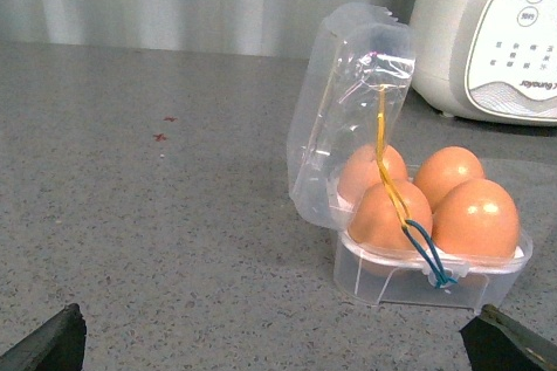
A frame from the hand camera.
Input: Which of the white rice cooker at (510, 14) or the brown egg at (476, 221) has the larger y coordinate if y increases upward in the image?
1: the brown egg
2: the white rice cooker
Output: 2
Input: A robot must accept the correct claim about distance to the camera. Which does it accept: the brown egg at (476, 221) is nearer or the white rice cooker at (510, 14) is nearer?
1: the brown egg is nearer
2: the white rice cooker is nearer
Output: 1
